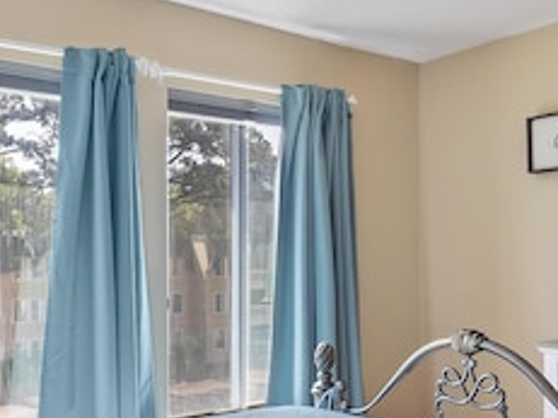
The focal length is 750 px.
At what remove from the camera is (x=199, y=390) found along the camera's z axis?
3.50 metres

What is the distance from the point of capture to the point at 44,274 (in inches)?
122

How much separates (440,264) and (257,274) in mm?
1073

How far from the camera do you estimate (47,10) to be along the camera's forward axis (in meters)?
3.12

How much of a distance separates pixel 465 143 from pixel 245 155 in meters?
1.20

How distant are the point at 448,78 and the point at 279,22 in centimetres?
104

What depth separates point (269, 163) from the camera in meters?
3.79

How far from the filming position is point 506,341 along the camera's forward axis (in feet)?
12.2

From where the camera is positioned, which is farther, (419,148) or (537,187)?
(419,148)

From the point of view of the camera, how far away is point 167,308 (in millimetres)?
3369

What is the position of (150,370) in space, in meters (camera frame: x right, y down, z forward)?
(-0.52, 0.68, 3.17)

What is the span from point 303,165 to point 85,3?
121 centimetres

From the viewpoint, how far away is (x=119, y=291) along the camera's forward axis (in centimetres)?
309

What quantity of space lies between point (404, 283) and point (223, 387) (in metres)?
1.20

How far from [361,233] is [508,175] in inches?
32.9

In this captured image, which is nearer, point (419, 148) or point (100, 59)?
point (100, 59)

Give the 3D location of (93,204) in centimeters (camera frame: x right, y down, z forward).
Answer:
(-73, -2, 308)

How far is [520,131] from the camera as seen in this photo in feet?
12.0

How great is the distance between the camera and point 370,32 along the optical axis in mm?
3797

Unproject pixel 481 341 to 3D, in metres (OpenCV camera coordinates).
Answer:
(0.62, 0.40, 2.19)
